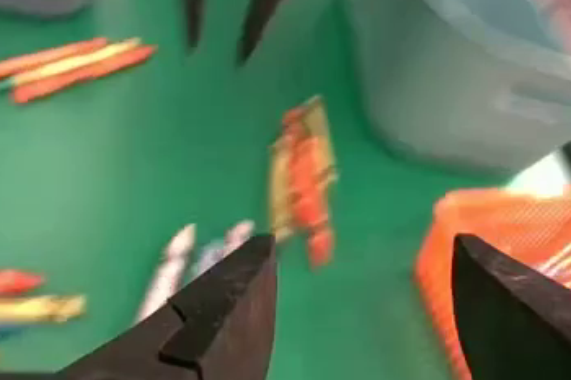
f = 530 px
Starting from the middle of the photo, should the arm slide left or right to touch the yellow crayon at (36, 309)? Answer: Left
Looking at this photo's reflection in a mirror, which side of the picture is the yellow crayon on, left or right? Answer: Right
